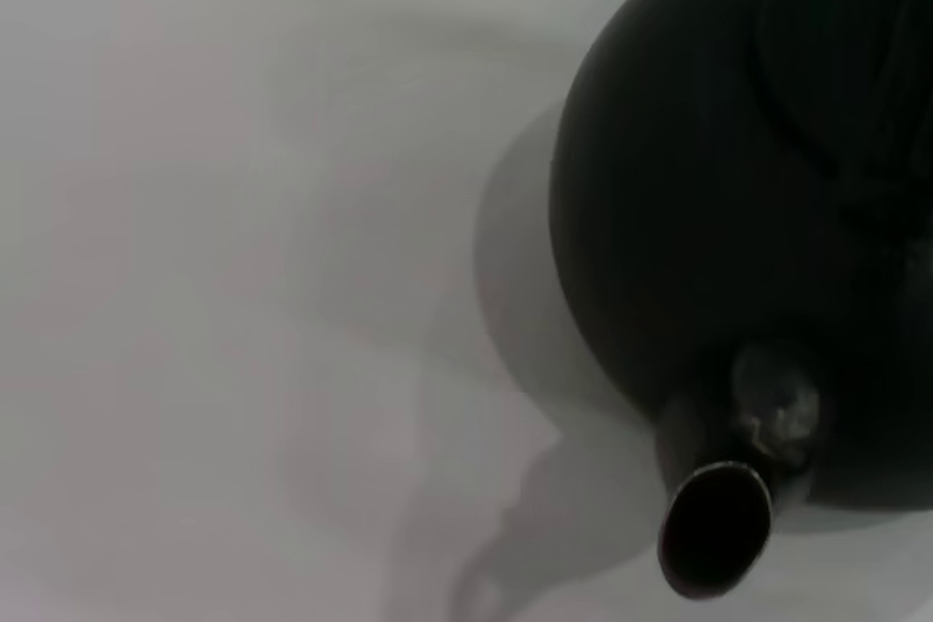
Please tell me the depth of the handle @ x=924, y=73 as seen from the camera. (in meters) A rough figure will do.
0.16

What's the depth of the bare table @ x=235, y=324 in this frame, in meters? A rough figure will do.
0.26

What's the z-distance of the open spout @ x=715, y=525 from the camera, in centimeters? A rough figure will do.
16

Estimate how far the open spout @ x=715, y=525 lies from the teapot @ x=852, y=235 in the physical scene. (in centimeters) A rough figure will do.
6

